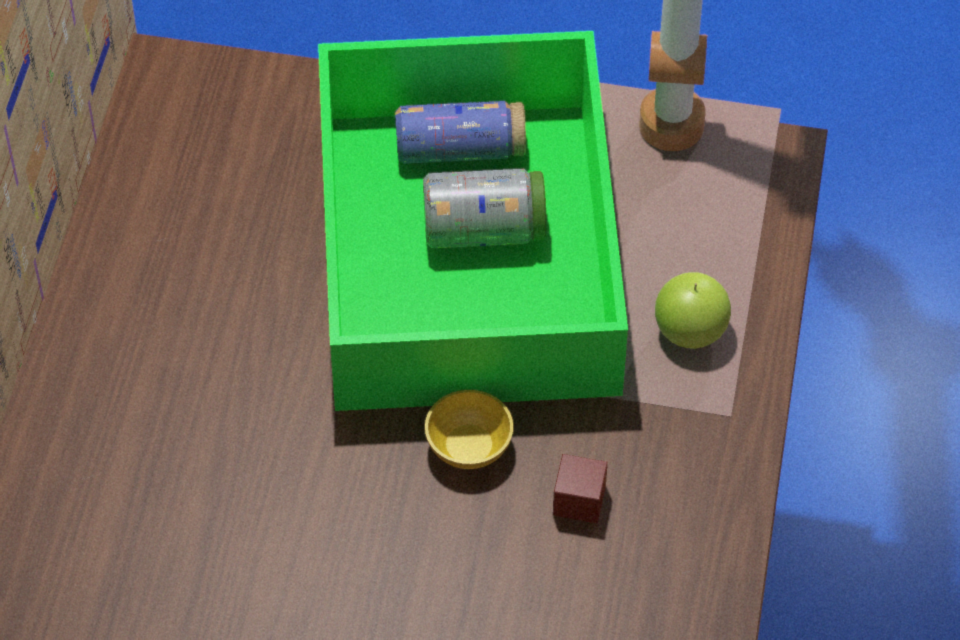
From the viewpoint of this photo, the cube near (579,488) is 2.73 m away.
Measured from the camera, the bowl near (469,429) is 2.82 m away.
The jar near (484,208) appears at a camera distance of 2.90 m.
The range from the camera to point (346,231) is 2.97 m.
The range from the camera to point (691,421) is 2.83 m.
